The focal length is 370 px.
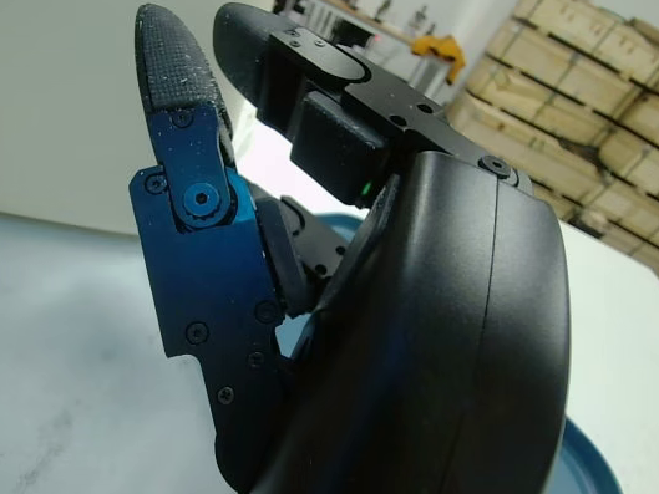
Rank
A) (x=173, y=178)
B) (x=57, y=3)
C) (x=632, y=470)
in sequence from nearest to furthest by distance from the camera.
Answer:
(x=173, y=178) < (x=57, y=3) < (x=632, y=470)

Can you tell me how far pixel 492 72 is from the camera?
278.6 cm

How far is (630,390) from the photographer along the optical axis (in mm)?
319

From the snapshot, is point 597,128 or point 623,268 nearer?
point 623,268

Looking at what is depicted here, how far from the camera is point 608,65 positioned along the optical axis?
2709 millimetres

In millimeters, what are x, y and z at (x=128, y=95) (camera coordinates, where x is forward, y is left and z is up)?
(152, 86, 65)

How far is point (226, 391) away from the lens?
2.75 inches

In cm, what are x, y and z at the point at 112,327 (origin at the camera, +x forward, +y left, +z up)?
(15.8, 9.5, -3.6)

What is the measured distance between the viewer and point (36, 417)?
122 mm

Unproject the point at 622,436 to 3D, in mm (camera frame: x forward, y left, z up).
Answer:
(267, -199, -129)

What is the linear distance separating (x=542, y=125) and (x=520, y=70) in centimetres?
44.2

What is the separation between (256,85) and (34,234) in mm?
148

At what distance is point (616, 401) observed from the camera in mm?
299

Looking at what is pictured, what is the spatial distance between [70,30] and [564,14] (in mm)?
3377

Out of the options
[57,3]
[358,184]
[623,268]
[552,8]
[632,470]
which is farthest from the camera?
[552,8]

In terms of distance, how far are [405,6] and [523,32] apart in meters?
1.093

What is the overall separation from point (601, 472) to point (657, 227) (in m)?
3.575

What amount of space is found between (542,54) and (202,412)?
10.897 ft

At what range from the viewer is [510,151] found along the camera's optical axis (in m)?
2.851

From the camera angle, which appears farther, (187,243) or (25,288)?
(25,288)

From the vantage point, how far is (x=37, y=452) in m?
0.116

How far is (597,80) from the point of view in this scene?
273.9cm
